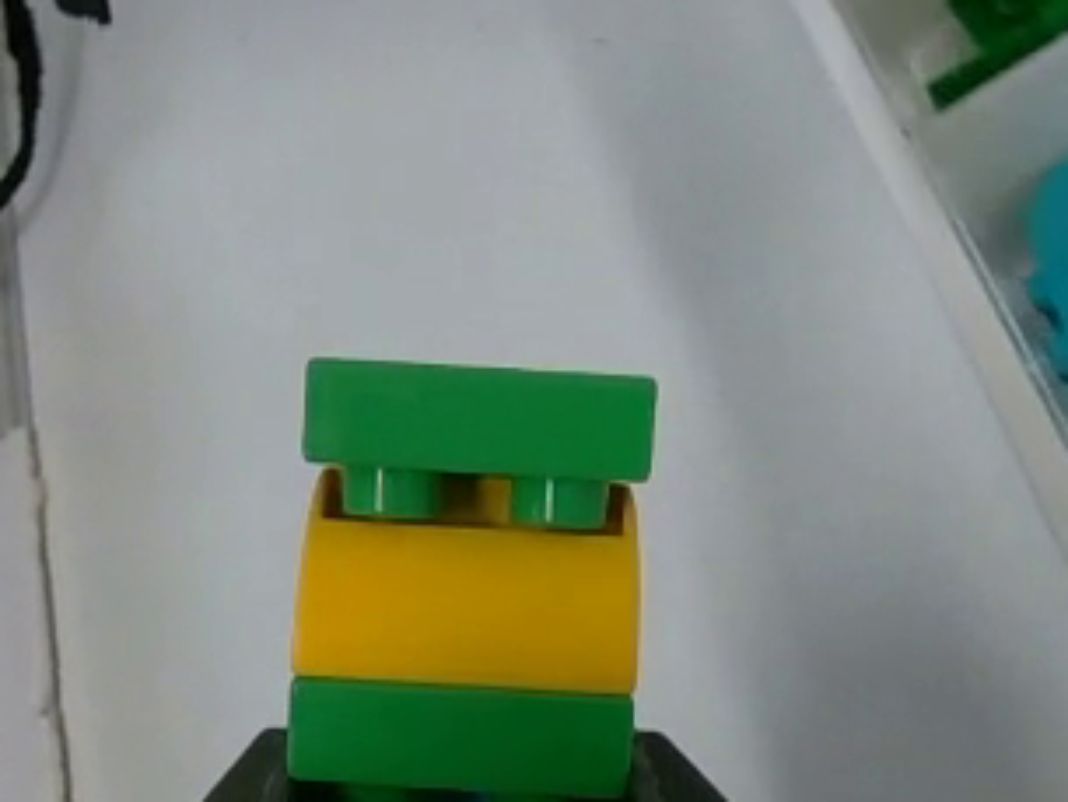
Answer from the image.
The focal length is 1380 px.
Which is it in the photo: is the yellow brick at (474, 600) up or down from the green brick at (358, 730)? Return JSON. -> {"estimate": "up"}
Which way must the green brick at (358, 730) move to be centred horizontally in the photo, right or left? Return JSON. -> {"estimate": "right"}
